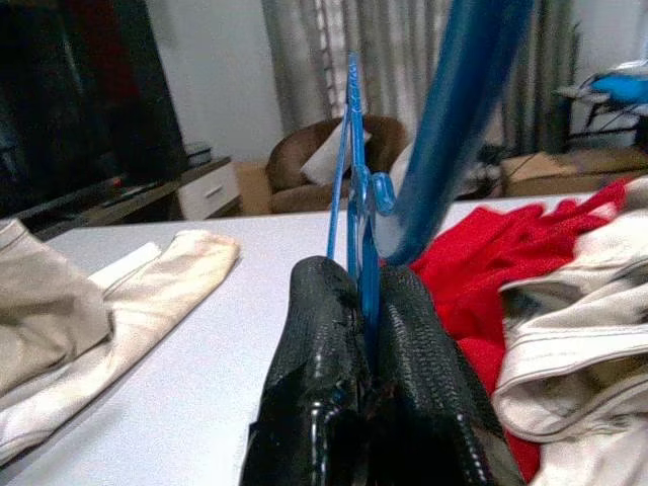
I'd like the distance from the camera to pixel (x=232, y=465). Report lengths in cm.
29.8 centimeters
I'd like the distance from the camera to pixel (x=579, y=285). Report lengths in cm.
32.8 centimeters
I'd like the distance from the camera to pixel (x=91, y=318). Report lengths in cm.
43.4 centimeters
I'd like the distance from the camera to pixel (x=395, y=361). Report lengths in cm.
6.5 centimeters
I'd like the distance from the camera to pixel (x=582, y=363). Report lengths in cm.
22.1 centimeters
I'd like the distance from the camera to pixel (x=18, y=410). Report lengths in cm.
34.1 centimeters
